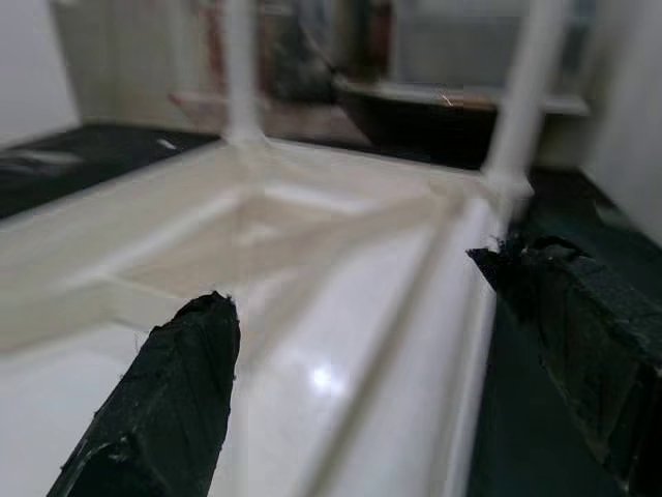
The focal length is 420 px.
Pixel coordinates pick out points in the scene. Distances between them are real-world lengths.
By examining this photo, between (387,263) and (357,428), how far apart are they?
0.418ft

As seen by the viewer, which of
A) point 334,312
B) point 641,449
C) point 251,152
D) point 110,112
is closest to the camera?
point 641,449

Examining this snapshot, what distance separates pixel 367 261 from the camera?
271 millimetres

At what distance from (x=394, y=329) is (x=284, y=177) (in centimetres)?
21.7

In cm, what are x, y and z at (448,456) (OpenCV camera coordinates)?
(4.3, 7.7, 15.4)

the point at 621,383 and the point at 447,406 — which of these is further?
the point at 447,406

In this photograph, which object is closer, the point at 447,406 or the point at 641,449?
the point at 641,449

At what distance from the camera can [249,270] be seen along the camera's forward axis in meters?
0.246

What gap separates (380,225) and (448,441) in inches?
7.34

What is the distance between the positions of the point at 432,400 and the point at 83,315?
0.166 meters

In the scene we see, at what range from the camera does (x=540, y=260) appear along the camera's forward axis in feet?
0.287

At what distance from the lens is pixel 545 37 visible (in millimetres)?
334

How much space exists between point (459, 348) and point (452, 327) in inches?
0.57

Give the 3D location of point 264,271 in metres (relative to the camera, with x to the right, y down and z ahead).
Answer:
(-0.039, 0.016, 0.247)

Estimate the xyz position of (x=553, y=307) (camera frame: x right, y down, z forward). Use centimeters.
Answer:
(4.3, 1.2, 8.1)

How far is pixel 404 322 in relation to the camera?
21.6 centimetres

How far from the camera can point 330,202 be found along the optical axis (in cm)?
34.8

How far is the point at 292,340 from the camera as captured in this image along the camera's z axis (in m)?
0.198

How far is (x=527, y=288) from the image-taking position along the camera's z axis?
0.298 feet

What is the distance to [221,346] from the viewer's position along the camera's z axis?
0.293 ft

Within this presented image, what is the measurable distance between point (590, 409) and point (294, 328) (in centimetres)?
14.8

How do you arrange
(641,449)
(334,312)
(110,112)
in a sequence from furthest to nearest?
(110,112), (334,312), (641,449)
